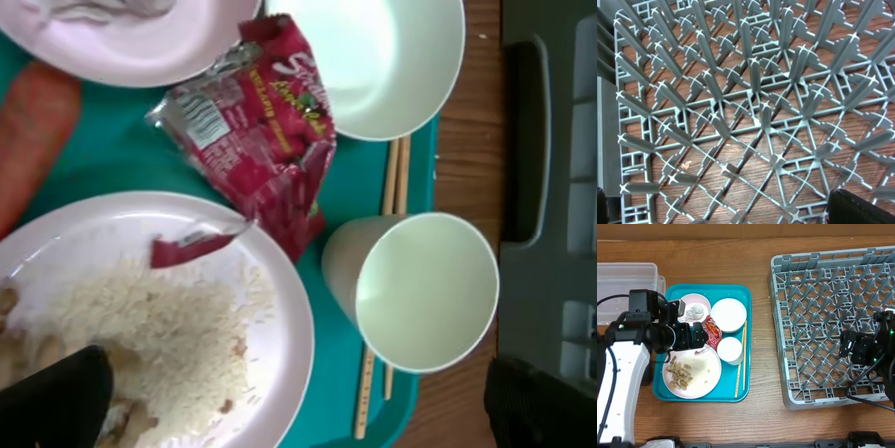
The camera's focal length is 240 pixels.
The side offset from the fingertips to the small crumb at [685, 165] works out to 5cm left.
The small crumb at [685, 165] lies at roughly 32cm from the camera.
